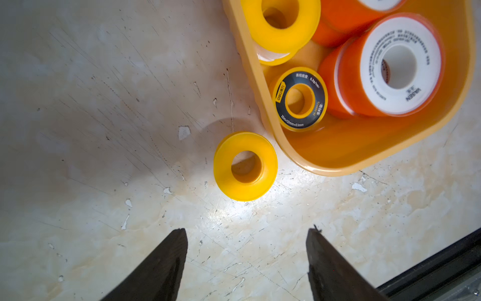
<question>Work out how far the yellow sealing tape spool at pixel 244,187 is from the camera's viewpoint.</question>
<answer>roughly 5.7 in</answer>
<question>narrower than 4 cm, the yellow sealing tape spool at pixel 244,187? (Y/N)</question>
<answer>N</answer>
